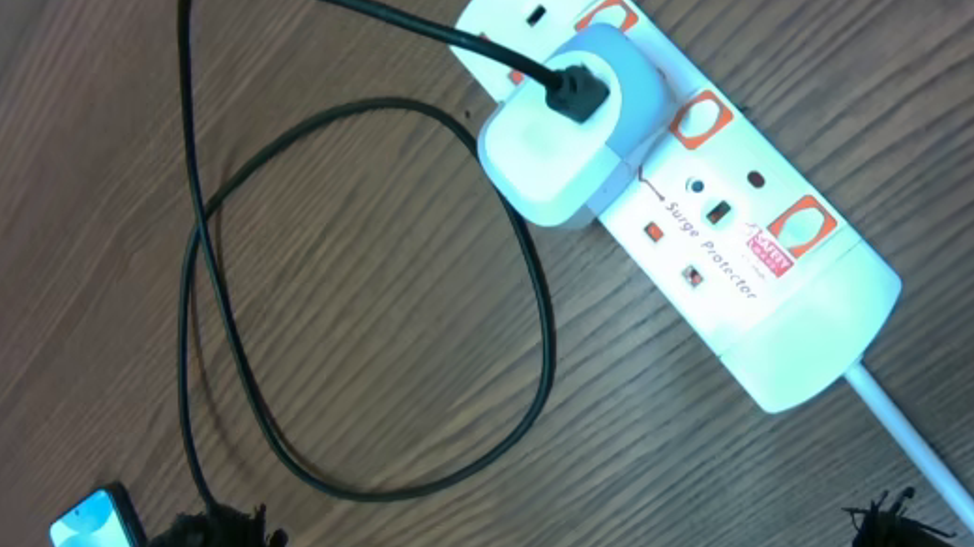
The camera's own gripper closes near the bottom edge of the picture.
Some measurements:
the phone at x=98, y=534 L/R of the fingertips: left
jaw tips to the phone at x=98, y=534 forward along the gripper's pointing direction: 21.7 centimetres
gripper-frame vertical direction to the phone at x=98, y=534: down
